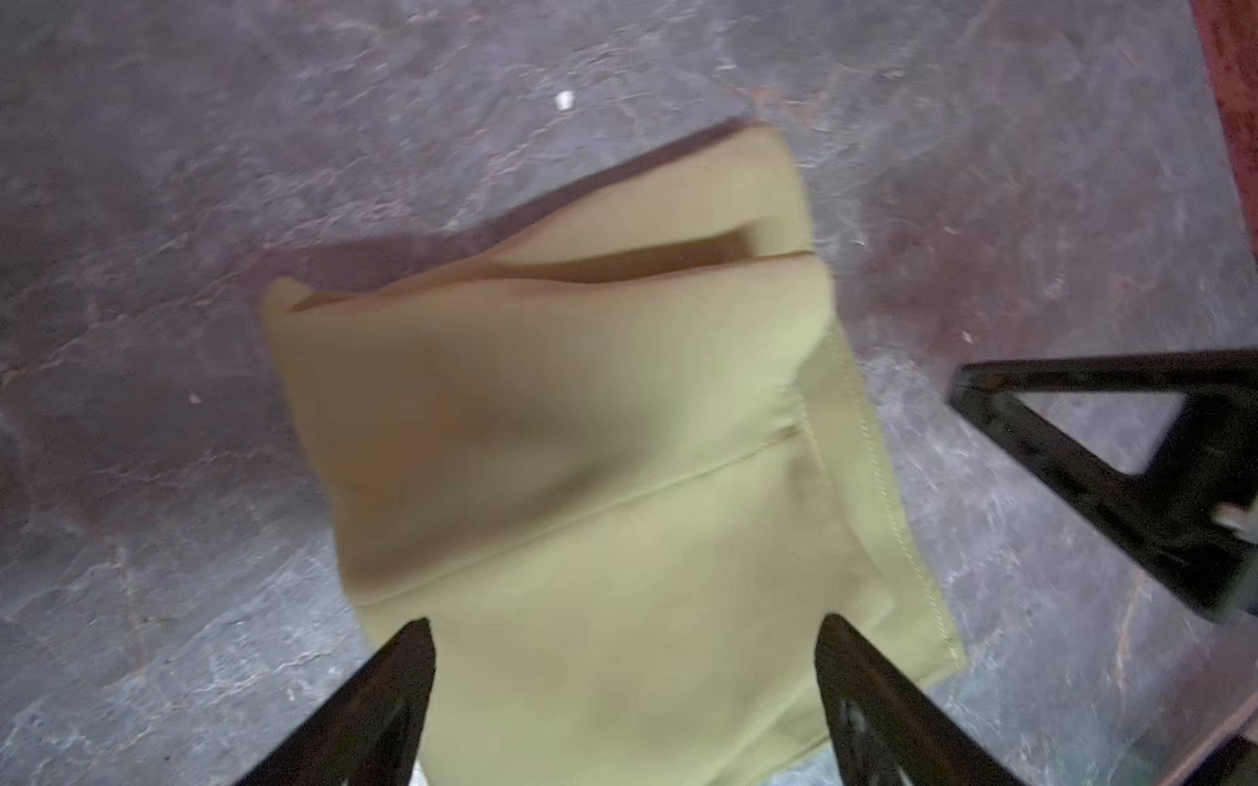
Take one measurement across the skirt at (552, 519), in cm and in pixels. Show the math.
Actual size ≈ 22.3 cm
Edge pixels: (344, 592), (873, 409)
Size in pixels = √((873 - 344)² + (592 - 409)²) = 560 px
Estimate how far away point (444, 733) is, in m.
0.14
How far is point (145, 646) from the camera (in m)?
0.14
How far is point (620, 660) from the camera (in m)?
0.15
